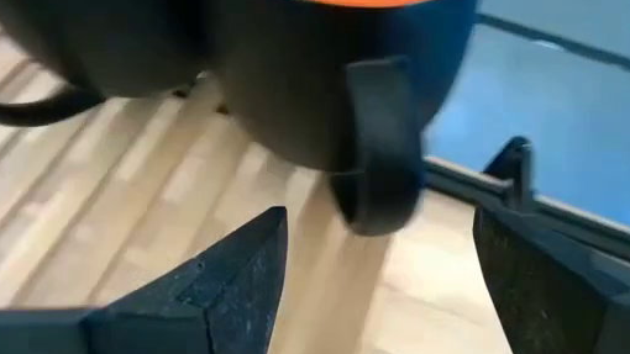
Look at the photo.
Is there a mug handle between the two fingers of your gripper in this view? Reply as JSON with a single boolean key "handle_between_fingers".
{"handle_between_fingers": true}
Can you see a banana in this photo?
No, there is no banana in view.
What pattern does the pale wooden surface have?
It has a pattern of parallel ridges or slats running diagonally.
Give the straight-line distance between the spot at (345, 46) and the tool tip. In meters, please. Leave out the unit.
0.051
